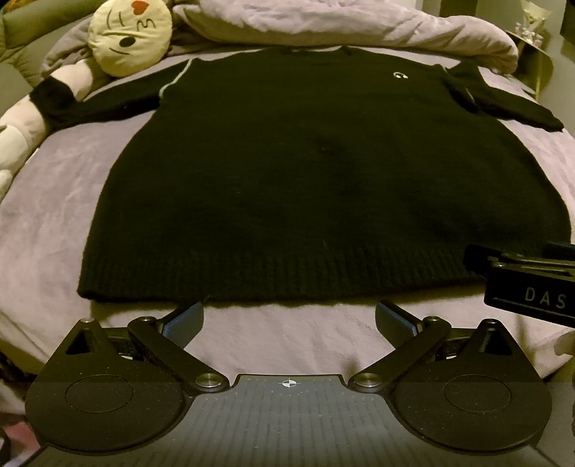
### How far from the camera would you say point <456, 270> is (meters)? No need to be exact. Format: JSON
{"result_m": 0.19}

### Which is more close to camera, point <298, 250> or point <325, 148>? Format: JSON
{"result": "point <298, 250>"}

### Which object lies further away from the lens, point <337, 166> or point <136, 294>? Format: JSON
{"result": "point <337, 166>"}

### Estimate the camera's range to point <138, 95>. I need it in meters. No need to be exact. Format: JSON
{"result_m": 0.38}

### Give me the depth of point <166, 161>. I need it in meters. No need to be exact. Format: JSON
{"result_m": 0.26}

### What distance separates point <166, 161> from point <298, 250> (meters)? No need to be exact. Format: JSON
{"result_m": 0.17}

